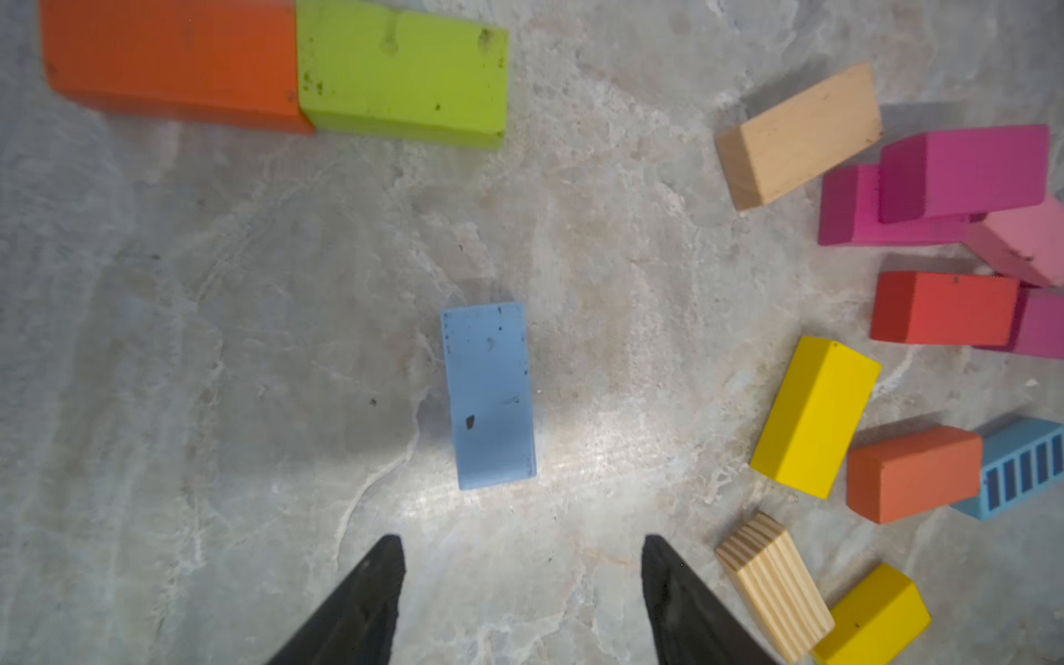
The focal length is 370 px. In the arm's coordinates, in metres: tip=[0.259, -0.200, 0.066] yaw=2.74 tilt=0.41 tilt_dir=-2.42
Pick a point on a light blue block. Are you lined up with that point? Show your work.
Light blue block: pixel (489, 397)
Going straight down, the gripper lands at: (504, 478)
Error right in the image ≈ -0.005 m
Error up in the image ≈ 0.028 m
Image right, in the arm's axes = (cos(yaw), sin(yaw)) = (cos(2.74), sin(2.74)) = (-0.920, 0.391)
Image up, in the arm's axes = (-sin(yaw), cos(yaw)) = (-0.391, -0.920)
Move = error right * image right + error up * image up = -0.005 * (-0.920, 0.391) + 0.028 * (-0.391, -0.920) = (-0.006, -0.028) m
Goal = tip + move = (0.259, -0.200) + (-0.006, -0.028) = (0.253, -0.228) m
Length of the move = sqrt((-0.006)^2 + (-0.028)^2) = 0.029 m
Lined up (within 0.02 m)? 0.029 >= 0.02, so no
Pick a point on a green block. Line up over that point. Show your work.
Green block: pixel (403, 76)
Going straight down, the gripper lands at: (504, 478)
Error right in the image ≈ -0.030 m
Error up in the image ≈ 0.122 m
Image right, in the arm's axes = (cos(yaw), sin(yaw)) = (cos(2.74), sin(2.74)) = (-0.920, 0.391)
Image up, in the arm's axes = (-sin(yaw), cos(yaw)) = (-0.391, -0.920)
Move = error right * image right + error up * image up = -0.030 * (-0.920, 0.391) + 0.122 * (-0.391, -0.920) = (-0.020, -0.124) m
Goal = tip + move = (0.259, -0.200) + (-0.020, -0.124) = (0.239, -0.324) m
Length of the move = sqrt((-0.020)^2 + (-0.124)^2) = 0.126 m
Already lined up (within 0.02 m)? 0.126 >= 0.02, so no
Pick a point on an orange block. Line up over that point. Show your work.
Orange block: pixel (173, 56)
Going straight down, the gripper lands at: (504, 478)
Error right in the image ≈ -0.091 m
Error up in the image ≈ 0.121 m
Image right, in the arm's axes = (cos(yaw), sin(yaw)) = (cos(2.74), sin(2.74)) = (-0.920, 0.391)
Image up, in the arm's axes = (-sin(yaw), cos(yaw)) = (-0.391, -0.920)
Move = error right * image right + error up * image up = -0.091 * (-0.920, 0.391) + 0.121 * (-0.391, -0.920) = (0.036, -0.147) m
Goal = tip + move = (0.259, -0.200) + (0.036, -0.147) = (0.295, -0.347) m
Length of the move = sqrt(0.036^2 + (-0.147)^2) = 0.151 m
Already lined up (within 0.02 m)? 0.151 >= 0.02, so no
